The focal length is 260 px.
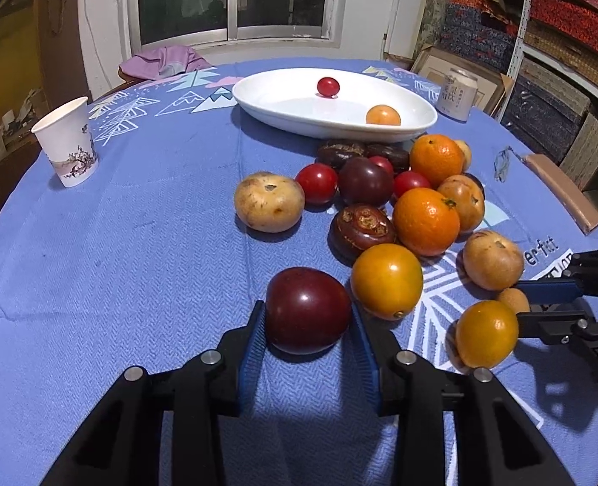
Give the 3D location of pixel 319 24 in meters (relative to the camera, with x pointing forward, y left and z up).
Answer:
(1.117, -0.102, 1.257)

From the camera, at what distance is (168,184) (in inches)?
7.88

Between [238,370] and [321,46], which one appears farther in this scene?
[321,46]

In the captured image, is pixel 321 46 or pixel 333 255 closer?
pixel 333 255

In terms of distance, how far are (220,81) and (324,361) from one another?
46.9 centimetres

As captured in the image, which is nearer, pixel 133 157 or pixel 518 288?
pixel 518 288

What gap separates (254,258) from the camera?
0.510 ft

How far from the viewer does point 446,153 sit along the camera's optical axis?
0.567 ft

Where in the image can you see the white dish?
(269, 104)

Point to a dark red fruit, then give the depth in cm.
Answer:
(307, 310), 9.8 cm

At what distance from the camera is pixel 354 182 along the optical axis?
165mm

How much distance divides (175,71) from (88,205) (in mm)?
935

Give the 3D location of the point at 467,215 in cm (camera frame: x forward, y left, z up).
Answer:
(15.7, -11.9, 1.9)

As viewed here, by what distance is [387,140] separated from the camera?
22.2cm

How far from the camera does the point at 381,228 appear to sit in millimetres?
150

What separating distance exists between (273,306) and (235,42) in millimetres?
1441

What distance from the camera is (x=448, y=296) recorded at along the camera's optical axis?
0.470ft

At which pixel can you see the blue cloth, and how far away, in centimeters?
(120, 261), 14.6 centimeters

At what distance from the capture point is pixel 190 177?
8.12 inches

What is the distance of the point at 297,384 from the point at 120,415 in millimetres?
80
